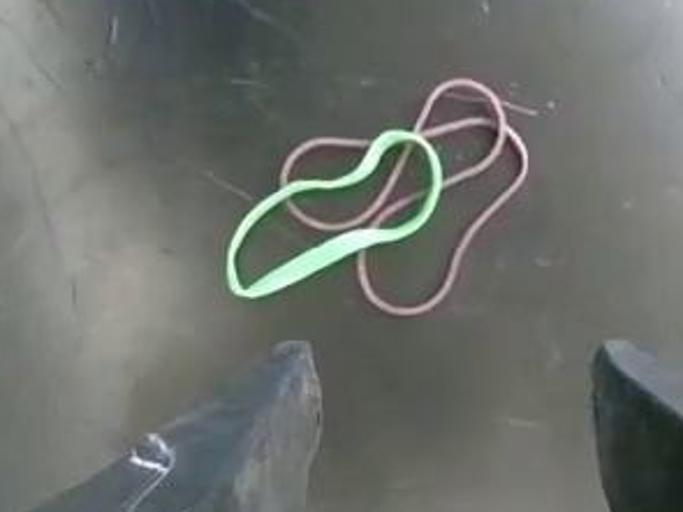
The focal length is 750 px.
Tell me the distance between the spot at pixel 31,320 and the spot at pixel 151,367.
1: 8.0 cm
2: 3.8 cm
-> 2
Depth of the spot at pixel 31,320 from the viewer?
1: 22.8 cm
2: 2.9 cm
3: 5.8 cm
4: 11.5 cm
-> 1
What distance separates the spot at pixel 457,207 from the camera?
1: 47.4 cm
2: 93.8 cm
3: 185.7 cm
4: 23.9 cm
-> 4
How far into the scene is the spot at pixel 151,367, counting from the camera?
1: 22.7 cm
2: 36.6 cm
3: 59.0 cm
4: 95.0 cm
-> 1
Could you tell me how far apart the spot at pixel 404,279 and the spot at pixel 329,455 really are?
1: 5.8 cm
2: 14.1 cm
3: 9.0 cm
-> 1
